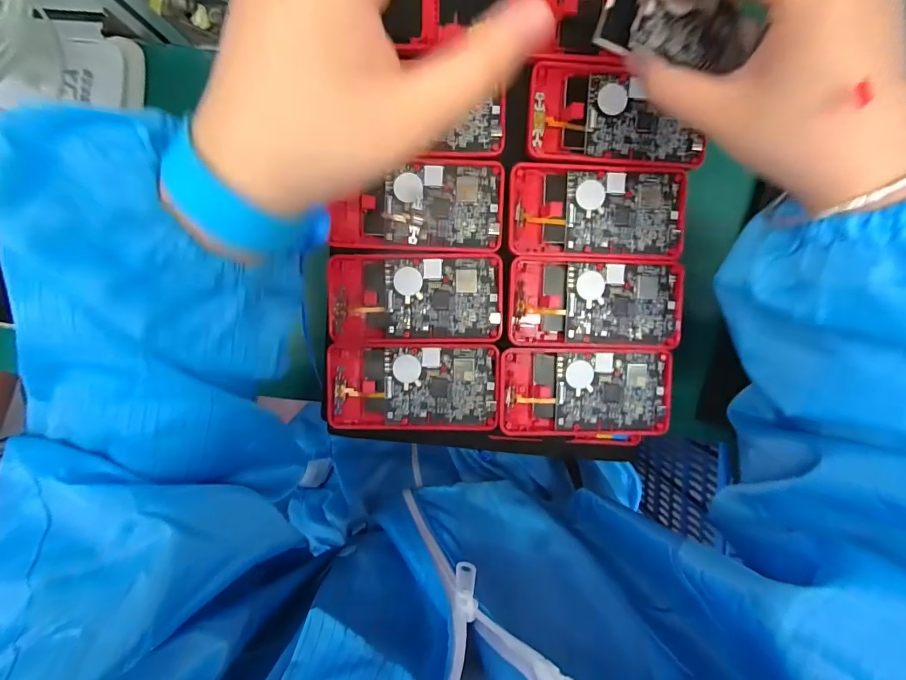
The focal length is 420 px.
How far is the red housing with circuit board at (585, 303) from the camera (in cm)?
29.4
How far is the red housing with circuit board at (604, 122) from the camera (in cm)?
28.5
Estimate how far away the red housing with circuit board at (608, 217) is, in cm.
28.8
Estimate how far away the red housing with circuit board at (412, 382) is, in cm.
29.9
